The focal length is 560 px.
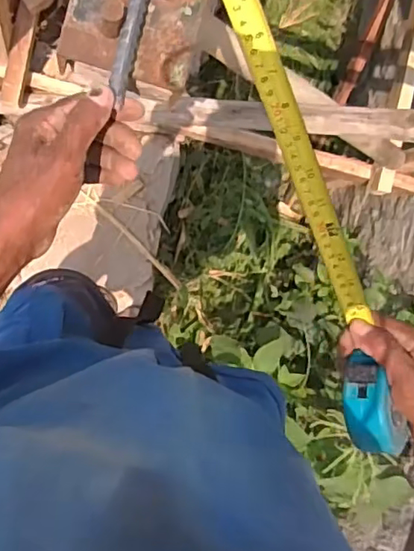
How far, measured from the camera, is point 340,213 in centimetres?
186.4

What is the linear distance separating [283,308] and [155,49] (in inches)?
59.54

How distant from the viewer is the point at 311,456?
4.315 ft

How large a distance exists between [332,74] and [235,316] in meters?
0.96

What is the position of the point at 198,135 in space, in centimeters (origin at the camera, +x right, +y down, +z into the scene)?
(-2.6, -35.3, 139.9)

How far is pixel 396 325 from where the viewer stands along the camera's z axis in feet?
1.59

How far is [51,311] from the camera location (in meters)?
0.53

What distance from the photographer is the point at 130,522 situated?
21.5 cm

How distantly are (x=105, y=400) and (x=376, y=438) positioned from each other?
23.1cm

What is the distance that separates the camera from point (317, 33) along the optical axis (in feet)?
6.86

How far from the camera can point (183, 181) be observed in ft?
5.79

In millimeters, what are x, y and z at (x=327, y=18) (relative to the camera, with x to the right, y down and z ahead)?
(448, -976, 2134)

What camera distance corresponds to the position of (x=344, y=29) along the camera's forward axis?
7.073ft

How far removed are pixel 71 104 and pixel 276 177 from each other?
1.77 metres

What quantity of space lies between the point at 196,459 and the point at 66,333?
0.27 meters

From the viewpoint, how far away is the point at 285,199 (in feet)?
6.95

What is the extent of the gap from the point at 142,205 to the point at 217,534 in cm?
121.5

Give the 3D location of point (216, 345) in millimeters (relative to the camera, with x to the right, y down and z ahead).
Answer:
(22, 187, 1496)
